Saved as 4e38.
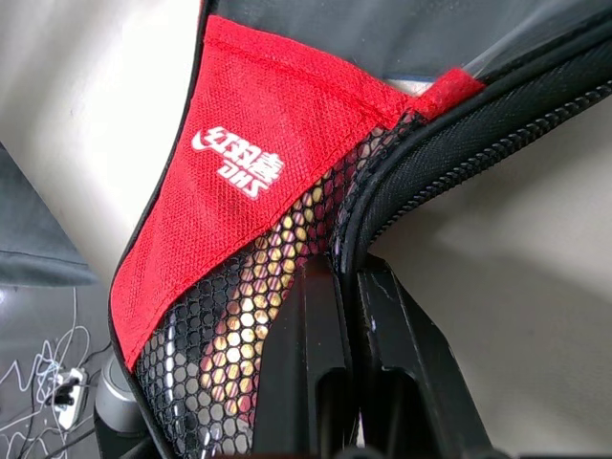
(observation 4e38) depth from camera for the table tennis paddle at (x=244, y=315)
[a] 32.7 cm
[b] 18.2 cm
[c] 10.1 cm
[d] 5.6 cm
c
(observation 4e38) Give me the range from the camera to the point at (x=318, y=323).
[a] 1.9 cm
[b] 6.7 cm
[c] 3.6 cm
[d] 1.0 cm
b
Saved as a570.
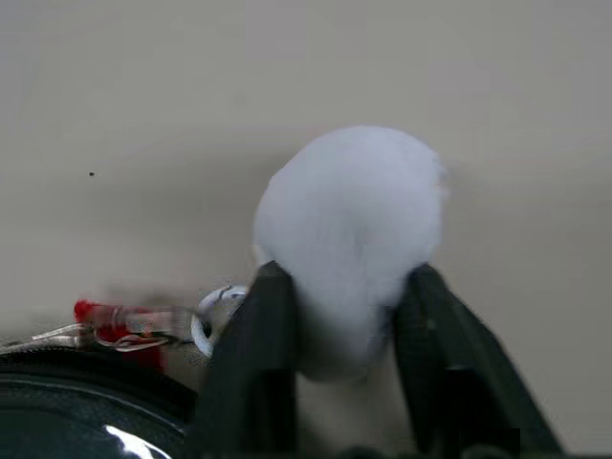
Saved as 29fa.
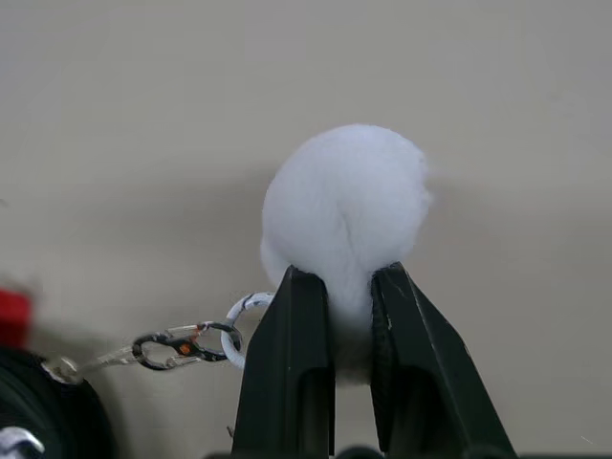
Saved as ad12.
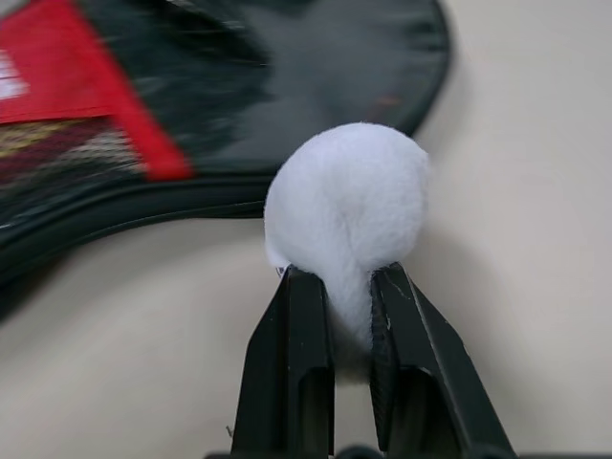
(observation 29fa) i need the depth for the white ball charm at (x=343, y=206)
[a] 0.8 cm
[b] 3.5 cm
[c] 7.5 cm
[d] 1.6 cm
c
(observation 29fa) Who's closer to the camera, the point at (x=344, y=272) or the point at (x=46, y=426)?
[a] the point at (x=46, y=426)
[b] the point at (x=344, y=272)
b
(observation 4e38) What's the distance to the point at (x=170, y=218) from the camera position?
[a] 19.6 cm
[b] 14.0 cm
b
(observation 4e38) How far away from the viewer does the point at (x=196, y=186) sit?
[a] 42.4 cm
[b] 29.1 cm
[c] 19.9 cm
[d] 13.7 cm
d
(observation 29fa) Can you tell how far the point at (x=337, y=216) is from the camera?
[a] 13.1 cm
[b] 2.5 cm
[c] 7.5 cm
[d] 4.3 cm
c
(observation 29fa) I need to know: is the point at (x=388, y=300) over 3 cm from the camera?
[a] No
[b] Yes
b
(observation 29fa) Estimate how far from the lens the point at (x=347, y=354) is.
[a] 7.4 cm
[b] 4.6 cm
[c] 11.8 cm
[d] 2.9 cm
a
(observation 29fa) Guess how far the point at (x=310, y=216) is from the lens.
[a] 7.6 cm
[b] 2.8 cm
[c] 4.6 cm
a
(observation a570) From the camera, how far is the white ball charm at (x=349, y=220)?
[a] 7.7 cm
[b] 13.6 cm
a
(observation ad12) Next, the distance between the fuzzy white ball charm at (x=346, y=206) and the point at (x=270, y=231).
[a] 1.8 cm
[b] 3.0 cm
a
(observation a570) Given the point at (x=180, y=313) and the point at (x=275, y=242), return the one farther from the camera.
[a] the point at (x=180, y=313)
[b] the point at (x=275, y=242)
a
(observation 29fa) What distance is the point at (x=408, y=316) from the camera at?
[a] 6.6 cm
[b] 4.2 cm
a
